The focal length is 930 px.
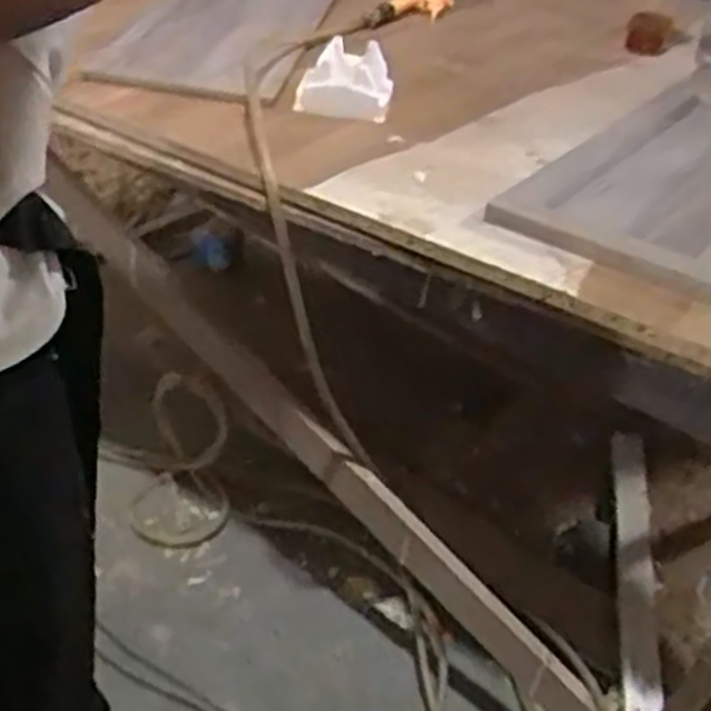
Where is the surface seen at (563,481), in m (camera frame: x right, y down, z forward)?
(0.322, 0.202, 1.477)

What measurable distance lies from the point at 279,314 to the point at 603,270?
1200 mm

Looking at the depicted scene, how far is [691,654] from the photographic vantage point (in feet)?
3.78

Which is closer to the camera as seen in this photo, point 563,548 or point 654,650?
point 654,650

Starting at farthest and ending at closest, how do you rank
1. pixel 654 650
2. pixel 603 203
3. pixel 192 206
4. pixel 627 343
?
pixel 192 206 > pixel 654 650 > pixel 603 203 > pixel 627 343

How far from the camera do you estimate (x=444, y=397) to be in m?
1.71

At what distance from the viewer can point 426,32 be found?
5.011 feet

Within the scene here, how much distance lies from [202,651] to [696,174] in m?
0.83

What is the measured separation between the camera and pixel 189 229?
2.14 meters

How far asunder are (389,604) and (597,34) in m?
0.87

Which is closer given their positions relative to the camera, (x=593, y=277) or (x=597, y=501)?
(x=593, y=277)

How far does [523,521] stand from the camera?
139.4 cm

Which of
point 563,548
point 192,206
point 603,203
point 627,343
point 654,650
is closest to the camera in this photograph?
point 627,343

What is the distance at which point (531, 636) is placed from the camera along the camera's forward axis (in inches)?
42.58

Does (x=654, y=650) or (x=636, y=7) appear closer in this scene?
(x=654, y=650)

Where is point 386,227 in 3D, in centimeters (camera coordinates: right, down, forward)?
(2.6, -11.5, 88.9)

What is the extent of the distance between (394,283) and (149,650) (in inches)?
22.60

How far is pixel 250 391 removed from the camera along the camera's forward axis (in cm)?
120.4

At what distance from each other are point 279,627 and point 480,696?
29.6 centimetres

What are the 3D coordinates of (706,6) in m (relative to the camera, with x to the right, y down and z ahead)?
(0.472, -0.467, 1.377)

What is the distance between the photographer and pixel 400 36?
1.54 m

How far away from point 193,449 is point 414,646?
0.48m

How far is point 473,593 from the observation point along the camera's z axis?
1.11 metres
